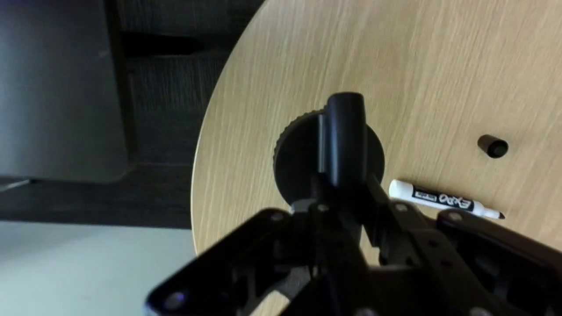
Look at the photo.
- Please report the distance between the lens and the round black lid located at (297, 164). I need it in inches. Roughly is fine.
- 7 in.
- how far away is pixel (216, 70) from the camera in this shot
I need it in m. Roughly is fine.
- 1.04 m.
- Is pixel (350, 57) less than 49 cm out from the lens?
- Yes.
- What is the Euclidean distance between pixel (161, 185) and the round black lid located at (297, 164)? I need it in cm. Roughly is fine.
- 112 cm.
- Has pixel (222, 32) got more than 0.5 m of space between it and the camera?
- Yes.
